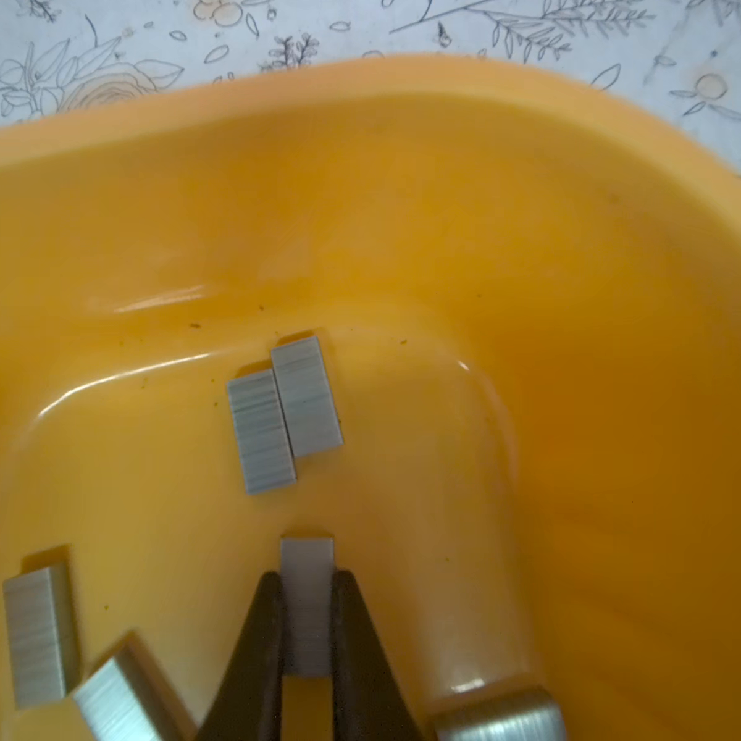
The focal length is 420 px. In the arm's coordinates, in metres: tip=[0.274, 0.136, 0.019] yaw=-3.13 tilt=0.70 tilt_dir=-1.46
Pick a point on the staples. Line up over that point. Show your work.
Staples: at (259, 433)
Spot straight below the gripper: (305, 597)
Error right in the picture: about -0.012 m
Error up in the picture: about 0.035 m
Picture right, in the arm's axes = (cos(yaw), sin(yaw)) = (cos(-3.13), sin(-3.13)) = (-1.000, -0.012)
Picture up, in the arm's axes = (-sin(yaw), cos(yaw)) = (0.012, -1.000)
Move = error right * picture right + error up * picture up = -0.012 * (-1.000, -0.012) + 0.035 * (0.012, -1.000) = (0.012, -0.035) m
Target = tip + move = (0.274, 0.136) + (0.012, -0.035) = (0.286, 0.101) m
Distance to move = sqrt(0.012^2 + (-0.035)^2) = 0.037 m
Lined up to begin with (within 0.02 m)? 0.037 >= 0.02, so no
